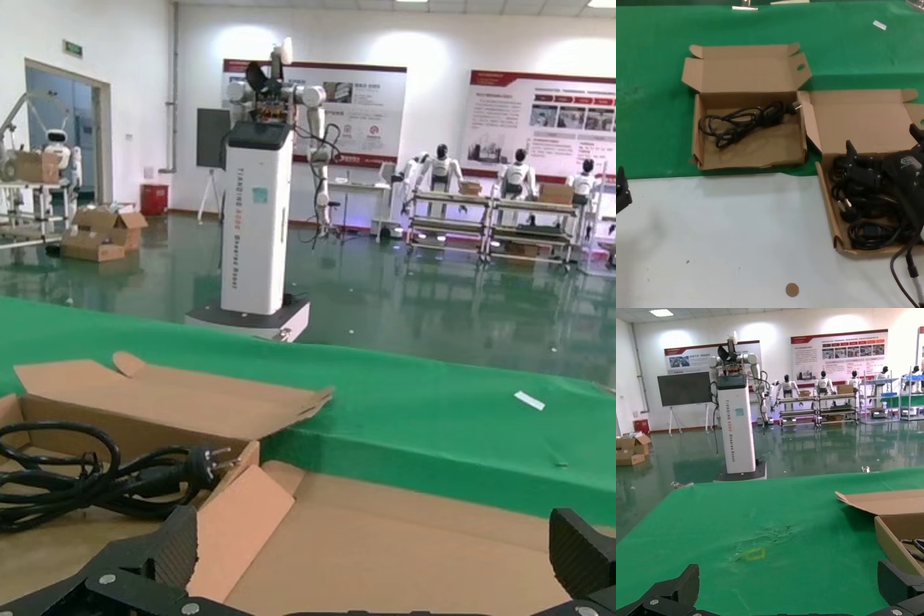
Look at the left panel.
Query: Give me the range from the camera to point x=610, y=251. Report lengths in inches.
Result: 214.7
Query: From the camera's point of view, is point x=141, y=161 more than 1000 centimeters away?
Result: No.
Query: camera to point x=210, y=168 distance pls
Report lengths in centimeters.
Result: 676.9
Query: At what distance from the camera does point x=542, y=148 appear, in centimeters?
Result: 591.8
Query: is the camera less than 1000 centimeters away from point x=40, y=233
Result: Yes.
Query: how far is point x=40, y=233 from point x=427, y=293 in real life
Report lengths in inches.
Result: 149.3
